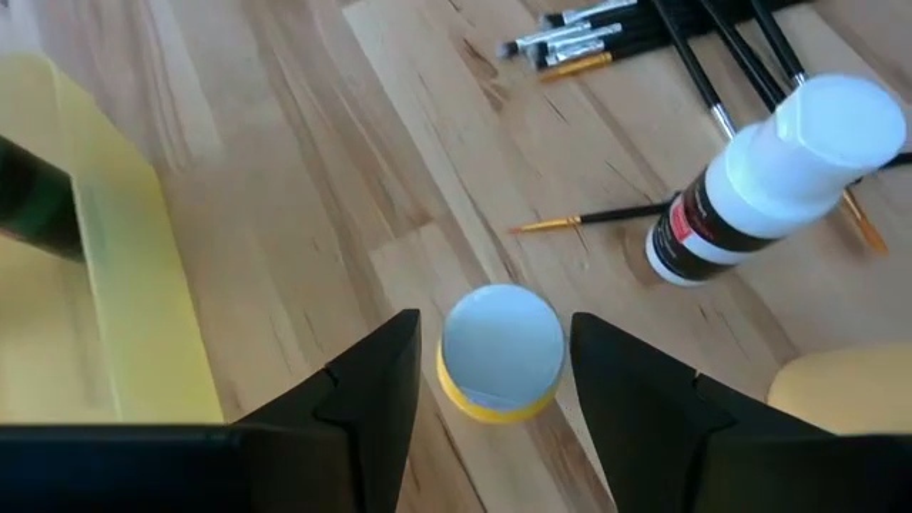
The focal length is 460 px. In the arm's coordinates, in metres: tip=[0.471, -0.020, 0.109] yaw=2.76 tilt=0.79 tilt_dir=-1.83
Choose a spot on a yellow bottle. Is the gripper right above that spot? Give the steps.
Yellow bottle: pixel (500, 352)
Going straight down, the gripper lands at: (501, 341)
Offset right in the picture ≈ 0.000 m
Offset up in the picture ≈ -0.004 m
Picture right, in the arm's axes = (cos(yaw), sin(yaw)) = (cos(2.76), sin(2.76)) = (-0.928, 0.372)
Picture up, in the arm's axes = (-sin(yaw), cos(yaw)) = (-0.372, -0.928)
Move = offset right · picture right + offset up · picture up = 0.000 · (-0.928, 0.372) + (-0.004) · (-0.372, -0.928) = (0.001, 0.004) m
New position = tip + move = (0.471, -0.020) + (0.001, 0.004) = (0.472, -0.016) m
Length of the move = √(0.001² + 0.004²) = 0.004 m
Lined up (within 0.02 m)? 0.004 < 0.02, so yes
